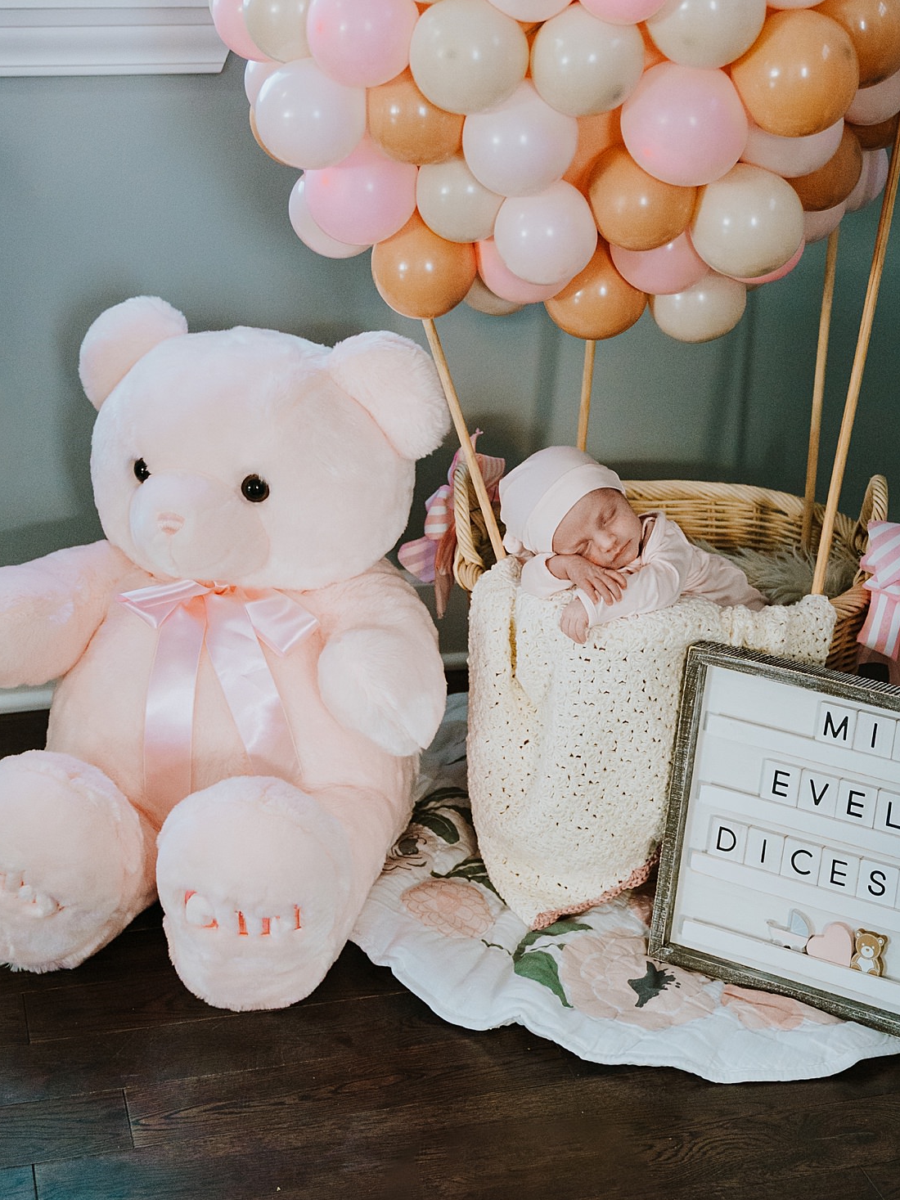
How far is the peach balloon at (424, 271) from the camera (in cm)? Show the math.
Opposite edges: (376, 244), (465, 297)
True size: about 9.9 cm
Apparent size = sqrt((465 - 376)^2 + (297 - 244)^2) = 104 px
Focal length: about 1510 px
Depth = focal length * true size / apparent size = 1510 * 9.9 / 104 = 143.7 cm
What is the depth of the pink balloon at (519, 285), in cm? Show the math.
Opposite edges: (477, 241), (556, 293)
True size: about 9.1 cm
Apparent size = sqrt((556 - 477)^2 + (293 - 241)^2) = 95 px
Depth = focal length * true size / apparent size = 1510 * 9.1 / 95 = 144.6 cm
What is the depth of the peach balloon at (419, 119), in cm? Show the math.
Opposite edges: (367, 118), (464, 118)
True size: about 8.5 cm
Apparent size = 464 - 367 = 97 px
Depth = focal length * true size / apparent size = 1510 * 8.5 / 97 = 132.3 cm
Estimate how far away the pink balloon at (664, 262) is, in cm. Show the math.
Opposite edges: (617, 271), (699, 256)
True size: about 8.0 cm
Apparent size = sqrt((699 - 617)^2 + (271 - 256)^2) = 83 px
Depth = focal length * true size / apparent size = 1510 * 8.0 / 83 = 145.5 cm
